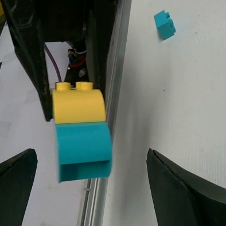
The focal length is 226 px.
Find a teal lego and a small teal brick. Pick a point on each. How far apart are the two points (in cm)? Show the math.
Teal lego: pixel (84, 149), depth ≈ 12.7 cm
Small teal brick: pixel (164, 24), depth ≈ 36.2 cm
Gap in the image plane ≈ 21.5 cm
Depth gap = 36.2 - 12.7 = 23.5 cm
Total distance = √(gap in the image plane² + depth gap²) = √(21.5² + 23.5²) = 31.9 cm
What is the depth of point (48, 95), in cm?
15.9
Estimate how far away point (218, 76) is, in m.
0.305
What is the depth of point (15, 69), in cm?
72.8
